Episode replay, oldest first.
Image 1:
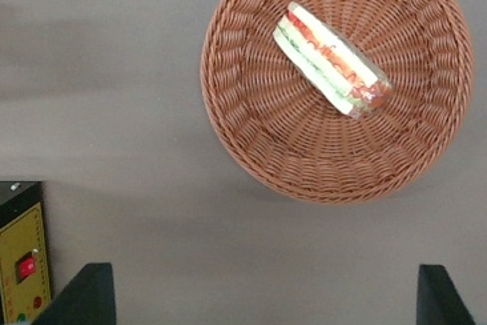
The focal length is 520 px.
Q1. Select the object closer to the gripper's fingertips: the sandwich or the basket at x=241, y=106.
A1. sandwich

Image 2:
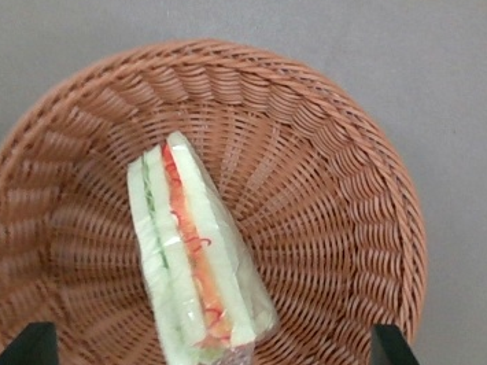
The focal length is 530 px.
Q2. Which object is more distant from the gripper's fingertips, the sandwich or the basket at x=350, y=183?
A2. basket

